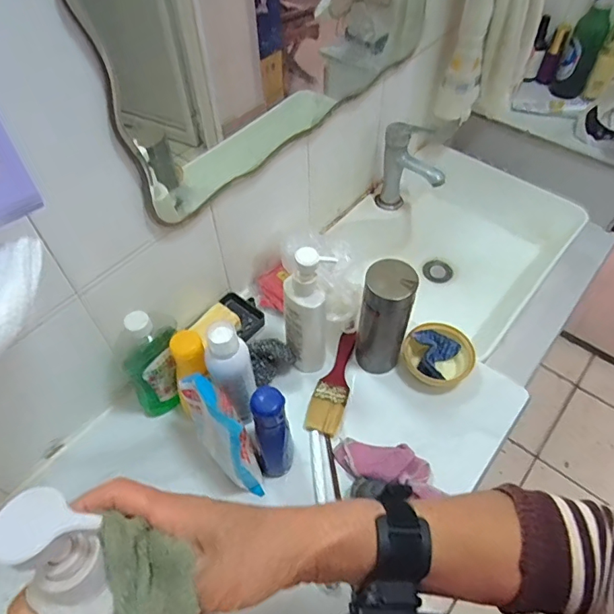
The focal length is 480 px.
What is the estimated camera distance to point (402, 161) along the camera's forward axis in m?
0.897

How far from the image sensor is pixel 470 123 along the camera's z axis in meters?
1.185

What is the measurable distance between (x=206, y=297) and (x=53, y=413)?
26.1cm

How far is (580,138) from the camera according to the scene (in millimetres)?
1091

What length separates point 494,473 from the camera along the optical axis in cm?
156.6

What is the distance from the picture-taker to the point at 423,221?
1094 mm

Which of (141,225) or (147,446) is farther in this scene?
(147,446)

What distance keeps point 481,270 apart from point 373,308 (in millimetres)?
551

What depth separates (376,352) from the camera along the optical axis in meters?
0.684

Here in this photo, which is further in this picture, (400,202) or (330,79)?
(330,79)

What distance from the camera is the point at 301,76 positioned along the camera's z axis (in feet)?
8.737

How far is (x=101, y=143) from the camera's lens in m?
0.469

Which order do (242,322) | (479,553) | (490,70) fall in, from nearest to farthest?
1. (479,553)
2. (242,322)
3. (490,70)

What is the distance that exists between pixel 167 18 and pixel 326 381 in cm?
191.4

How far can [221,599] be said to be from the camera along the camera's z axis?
264mm

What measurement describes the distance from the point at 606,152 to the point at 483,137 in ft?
0.872

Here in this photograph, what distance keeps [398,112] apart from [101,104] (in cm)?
63.3

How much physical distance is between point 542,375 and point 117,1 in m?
2.184

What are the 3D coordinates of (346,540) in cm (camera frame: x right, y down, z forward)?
(2.4, 14.1, 29.1)

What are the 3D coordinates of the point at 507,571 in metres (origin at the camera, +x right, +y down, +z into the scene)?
(0.128, 0.169, 0.307)

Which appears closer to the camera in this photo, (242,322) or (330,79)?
(242,322)

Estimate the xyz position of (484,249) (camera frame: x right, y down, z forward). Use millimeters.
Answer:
(386, -125, 1051)

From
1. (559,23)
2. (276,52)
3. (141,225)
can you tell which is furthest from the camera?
(276,52)
